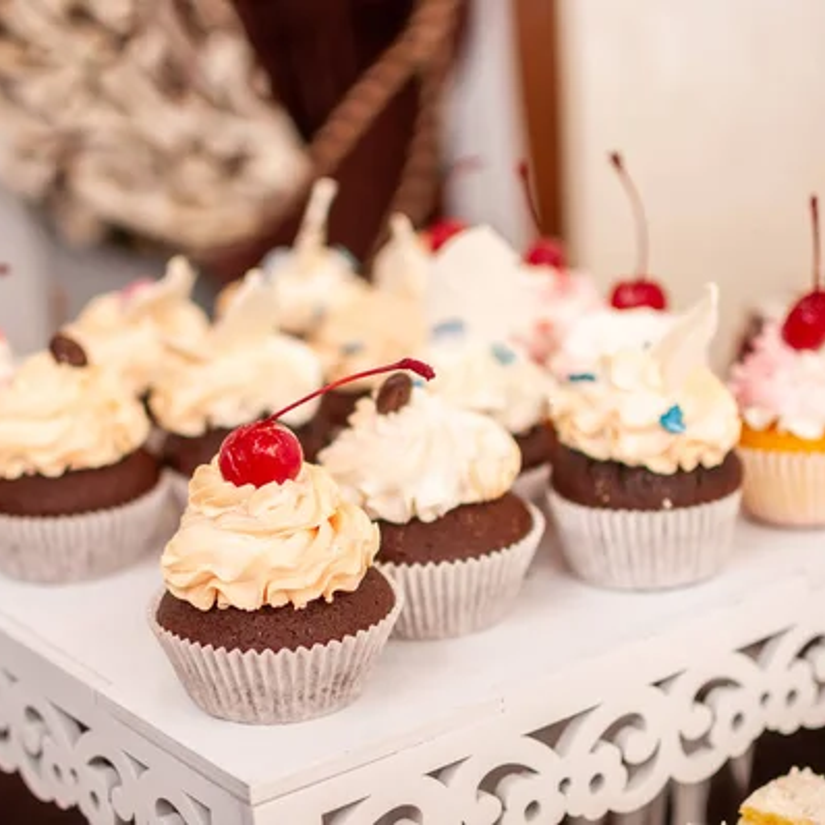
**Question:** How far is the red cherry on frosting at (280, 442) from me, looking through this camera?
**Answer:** 696 millimeters.

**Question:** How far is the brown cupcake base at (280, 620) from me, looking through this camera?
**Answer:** 694 millimeters.

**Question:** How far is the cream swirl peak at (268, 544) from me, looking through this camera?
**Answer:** 691 millimeters.

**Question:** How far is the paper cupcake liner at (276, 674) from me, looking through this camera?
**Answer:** 685 millimeters.

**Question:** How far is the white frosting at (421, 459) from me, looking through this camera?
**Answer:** 760 millimeters.

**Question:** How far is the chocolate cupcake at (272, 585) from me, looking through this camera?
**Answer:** 692 millimeters.

